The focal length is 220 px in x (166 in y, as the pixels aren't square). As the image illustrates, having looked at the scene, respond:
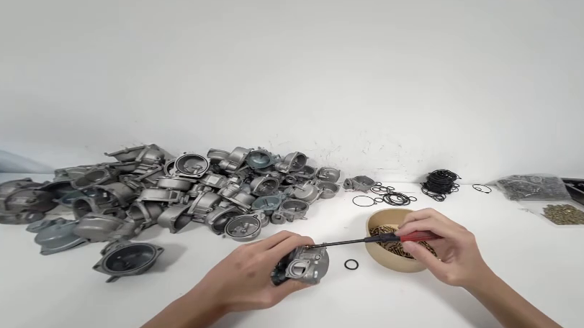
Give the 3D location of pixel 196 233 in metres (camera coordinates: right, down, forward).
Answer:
(-0.162, 0.165, 0.448)

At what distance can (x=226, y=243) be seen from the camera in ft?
1.40

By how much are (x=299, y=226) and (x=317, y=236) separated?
0.154 ft

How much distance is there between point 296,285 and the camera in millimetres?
262

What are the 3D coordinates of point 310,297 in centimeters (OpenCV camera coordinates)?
(2.6, 24.3, 29.9)

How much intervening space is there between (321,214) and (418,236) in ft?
0.82

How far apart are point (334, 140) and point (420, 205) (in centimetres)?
30.0

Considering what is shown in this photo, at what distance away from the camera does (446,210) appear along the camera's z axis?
1.505 feet

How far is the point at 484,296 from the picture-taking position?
0.629 ft

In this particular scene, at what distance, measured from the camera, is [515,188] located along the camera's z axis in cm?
50.0

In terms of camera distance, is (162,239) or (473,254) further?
(162,239)

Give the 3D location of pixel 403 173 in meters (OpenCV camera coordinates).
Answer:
(0.317, 0.035, 0.579)

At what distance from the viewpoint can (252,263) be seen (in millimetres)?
262

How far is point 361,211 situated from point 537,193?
511mm

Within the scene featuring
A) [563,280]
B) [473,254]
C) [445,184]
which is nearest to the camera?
[473,254]

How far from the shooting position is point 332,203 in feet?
1.65

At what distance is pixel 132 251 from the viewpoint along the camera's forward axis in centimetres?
38.5

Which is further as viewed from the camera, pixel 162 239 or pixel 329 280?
pixel 162 239

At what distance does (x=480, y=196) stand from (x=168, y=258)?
2.372ft

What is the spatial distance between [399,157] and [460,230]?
1.216ft

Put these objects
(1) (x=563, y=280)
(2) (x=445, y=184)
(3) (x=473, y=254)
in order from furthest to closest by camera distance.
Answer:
(2) (x=445, y=184) > (1) (x=563, y=280) > (3) (x=473, y=254)

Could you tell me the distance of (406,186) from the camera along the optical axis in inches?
22.44
